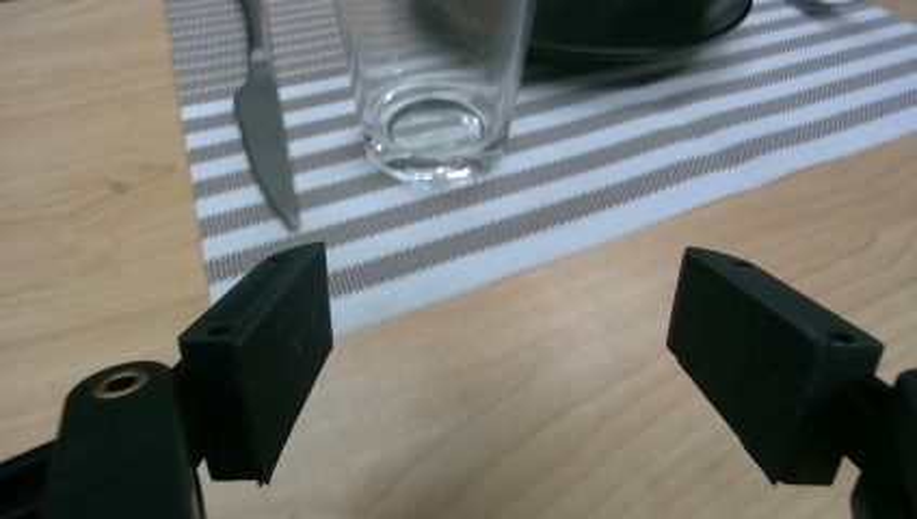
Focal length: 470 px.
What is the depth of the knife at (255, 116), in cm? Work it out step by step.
Real size ≈ 2.1 cm
Opposite edges: (236, 120), (280, 112)
Size in the image = √((280 - 236)² + (120 - 112)²) = 45 px
Distance = focal length · real size / size in the image = 470 · 2.1 / 45 = 21.9 cm
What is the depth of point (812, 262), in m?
0.181
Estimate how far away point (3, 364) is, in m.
0.146
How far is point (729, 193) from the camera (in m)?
0.202
